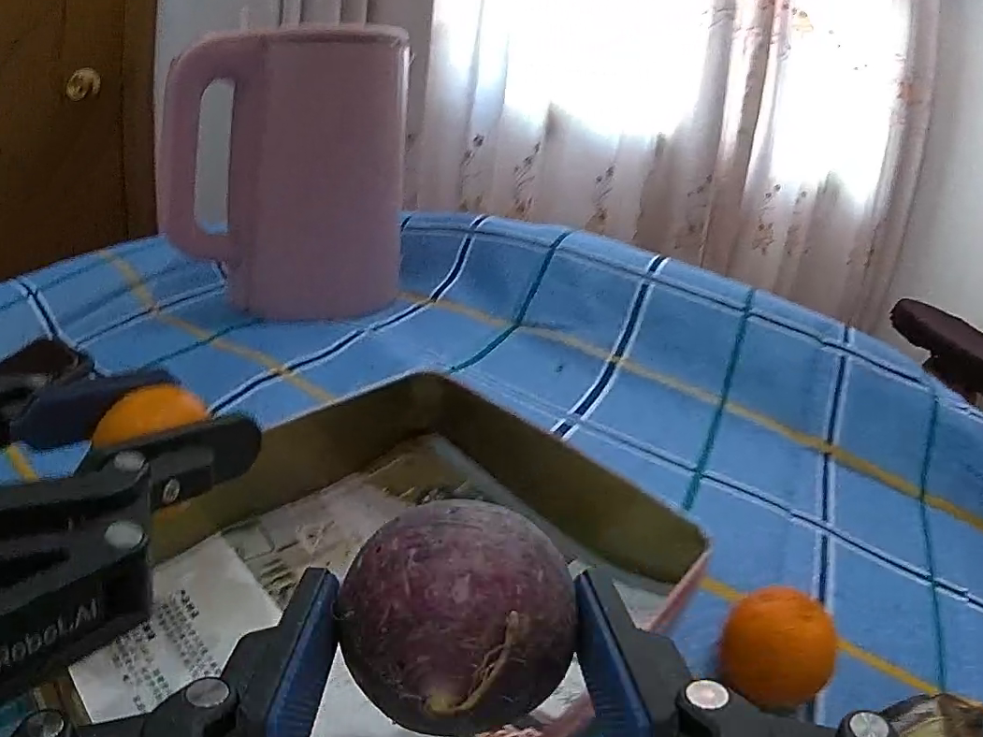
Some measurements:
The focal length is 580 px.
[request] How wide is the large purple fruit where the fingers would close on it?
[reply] Roughly 4.5 centimeters
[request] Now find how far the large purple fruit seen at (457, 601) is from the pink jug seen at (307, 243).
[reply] Roughly 34.2 centimeters
